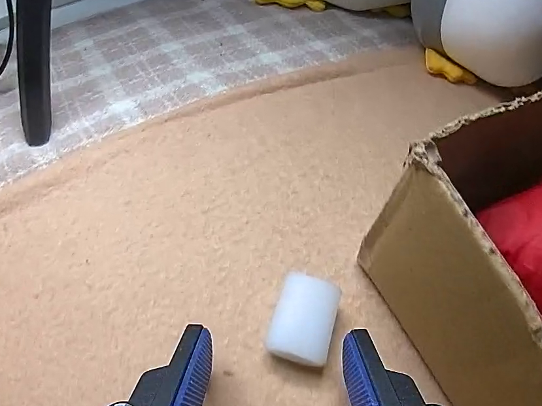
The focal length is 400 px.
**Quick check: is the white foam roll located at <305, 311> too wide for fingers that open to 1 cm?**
Yes.

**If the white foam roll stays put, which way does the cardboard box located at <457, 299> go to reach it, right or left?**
left

